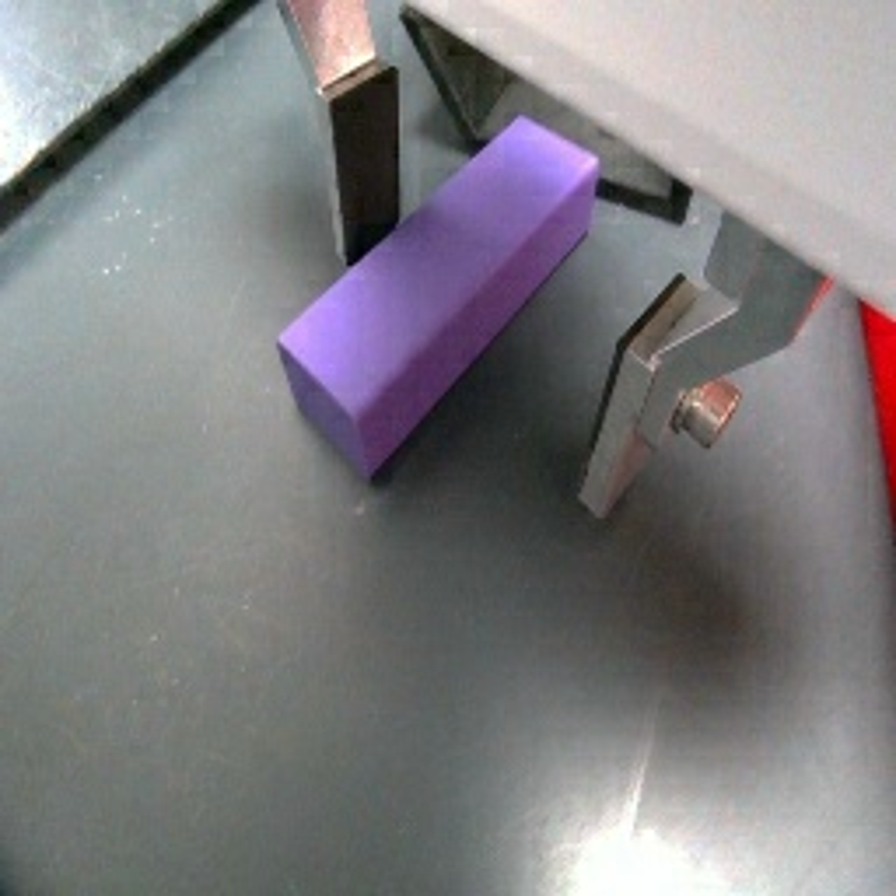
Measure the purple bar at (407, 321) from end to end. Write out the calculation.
Real size ≈ 10.2 cm
Edge pixels: (313, 416), (580, 149)
Size in the image = √((580 - 313)² + (416 - 149)²) = 378 px
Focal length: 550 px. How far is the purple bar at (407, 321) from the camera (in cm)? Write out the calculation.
Distance from the camera = focal length · real size / size in the image = 550 · 10.2 / 378 = 14.8 cm
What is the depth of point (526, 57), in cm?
7.1
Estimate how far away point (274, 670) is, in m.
0.121
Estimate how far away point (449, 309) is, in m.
0.141
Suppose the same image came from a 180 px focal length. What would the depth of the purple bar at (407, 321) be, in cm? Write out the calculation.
Distance from the camera = focal length · real size / size in the image = 180 · 10.2 / 378 = 4.9 cm
